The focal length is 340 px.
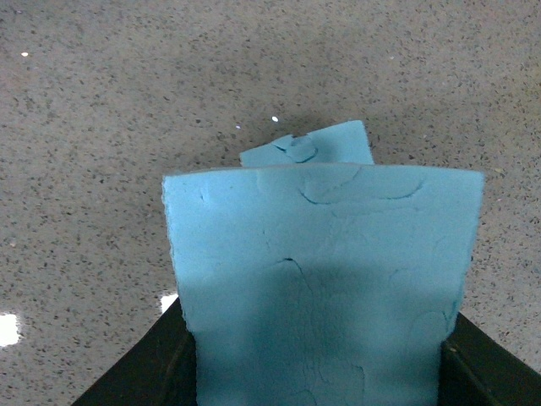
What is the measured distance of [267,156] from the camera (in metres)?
0.162

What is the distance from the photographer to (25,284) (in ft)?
0.669

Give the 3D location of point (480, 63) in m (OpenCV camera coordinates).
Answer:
(0.146, -0.100, 0.231)

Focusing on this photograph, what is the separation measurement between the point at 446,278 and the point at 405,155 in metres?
0.175

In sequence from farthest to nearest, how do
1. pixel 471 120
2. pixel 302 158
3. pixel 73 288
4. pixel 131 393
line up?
1. pixel 471 120
2. pixel 73 288
3. pixel 302 158
4. pixel 131 393

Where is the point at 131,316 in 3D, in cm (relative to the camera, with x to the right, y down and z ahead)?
(-8.6, 6.7, 20.8)

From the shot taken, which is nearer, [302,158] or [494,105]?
[302,158]

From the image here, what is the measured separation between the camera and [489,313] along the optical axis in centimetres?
22.2

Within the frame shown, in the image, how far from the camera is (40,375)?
0.667 ft

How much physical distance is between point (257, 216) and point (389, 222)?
2.5 cm

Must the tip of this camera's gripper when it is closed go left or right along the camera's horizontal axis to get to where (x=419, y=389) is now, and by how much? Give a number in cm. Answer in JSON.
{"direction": "right", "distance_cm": 2.2}

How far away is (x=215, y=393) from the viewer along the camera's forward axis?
7.2 cm

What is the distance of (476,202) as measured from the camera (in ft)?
0.208

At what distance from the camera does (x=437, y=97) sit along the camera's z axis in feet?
0.747

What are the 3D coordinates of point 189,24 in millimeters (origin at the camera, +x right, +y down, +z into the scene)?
(-52, -120, 218)

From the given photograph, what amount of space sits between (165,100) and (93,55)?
0.176ft

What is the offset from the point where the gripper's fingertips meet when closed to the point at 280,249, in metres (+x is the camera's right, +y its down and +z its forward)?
(-0.008, -0.011, -0.037)

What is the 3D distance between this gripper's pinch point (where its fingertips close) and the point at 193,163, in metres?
0.136

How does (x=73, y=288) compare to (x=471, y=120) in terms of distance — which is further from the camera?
(x=471, y=120)

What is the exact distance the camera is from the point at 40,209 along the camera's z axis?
20.6 centimetres

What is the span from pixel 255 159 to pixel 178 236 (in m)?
0.102

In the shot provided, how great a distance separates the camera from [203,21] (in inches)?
8.61

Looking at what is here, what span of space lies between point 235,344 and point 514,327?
0.235 m

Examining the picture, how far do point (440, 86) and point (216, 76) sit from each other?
0.496 feet

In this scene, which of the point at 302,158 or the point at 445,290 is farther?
the point at 302,158

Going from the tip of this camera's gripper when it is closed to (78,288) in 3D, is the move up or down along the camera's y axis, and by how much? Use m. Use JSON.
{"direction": "down", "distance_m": 0.031}

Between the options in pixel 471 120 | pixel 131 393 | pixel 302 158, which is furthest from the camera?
pixel 471 120
